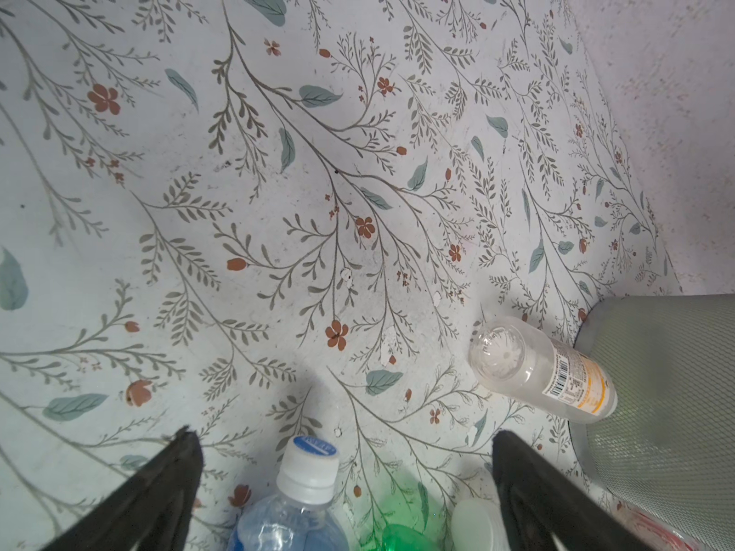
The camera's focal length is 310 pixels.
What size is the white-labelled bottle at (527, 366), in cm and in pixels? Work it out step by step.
Real size ≈ 13.5 cm
Endpoints: (474, 338), (612, 411)
Apparent size = sqrt((612 - 474)^2 + (411 - 338)^2) = 156 px
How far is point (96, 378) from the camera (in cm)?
15.3
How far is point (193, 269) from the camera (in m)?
0.175
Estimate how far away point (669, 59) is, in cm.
37.4
